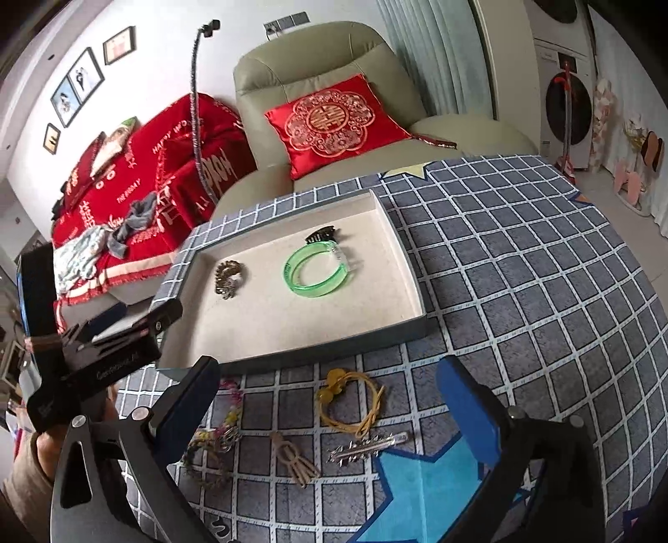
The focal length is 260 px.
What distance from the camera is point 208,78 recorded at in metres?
1.087

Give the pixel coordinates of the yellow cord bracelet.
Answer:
[350, 403]

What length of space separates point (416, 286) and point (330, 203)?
0.186 metres

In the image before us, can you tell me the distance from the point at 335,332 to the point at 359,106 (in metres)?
0.830

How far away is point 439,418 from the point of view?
16.1 cm

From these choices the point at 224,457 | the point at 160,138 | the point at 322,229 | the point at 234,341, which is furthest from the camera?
the point at 160,138

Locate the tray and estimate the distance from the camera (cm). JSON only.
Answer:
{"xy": [419, 324], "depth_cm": 19.0}

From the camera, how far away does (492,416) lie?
6.2cm

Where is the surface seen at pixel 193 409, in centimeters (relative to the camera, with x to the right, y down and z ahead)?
(-5.0, 4.7, 7.9)

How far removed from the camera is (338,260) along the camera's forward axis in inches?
10.87

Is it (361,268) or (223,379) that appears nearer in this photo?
(223,379)

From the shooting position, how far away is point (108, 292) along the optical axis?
1.163m

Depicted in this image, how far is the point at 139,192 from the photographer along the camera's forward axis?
1.295 metres

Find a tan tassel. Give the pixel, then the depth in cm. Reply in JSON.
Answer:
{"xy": [294, 460], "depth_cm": 16.9}

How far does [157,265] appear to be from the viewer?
38.65 inches

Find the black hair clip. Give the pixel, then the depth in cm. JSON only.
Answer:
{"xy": [320, 235], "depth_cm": 31.5}

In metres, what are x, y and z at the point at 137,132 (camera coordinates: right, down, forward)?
(-1.234, -0.994, 1.106)

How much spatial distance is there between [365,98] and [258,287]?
2.716ft

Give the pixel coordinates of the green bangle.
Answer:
[317,270]

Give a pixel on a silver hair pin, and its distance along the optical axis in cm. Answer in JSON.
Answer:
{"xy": [367, 449], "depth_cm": 16.1}

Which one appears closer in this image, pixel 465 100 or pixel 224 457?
pixel 224 457

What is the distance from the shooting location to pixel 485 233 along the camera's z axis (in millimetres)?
258

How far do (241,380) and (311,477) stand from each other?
0.398ft
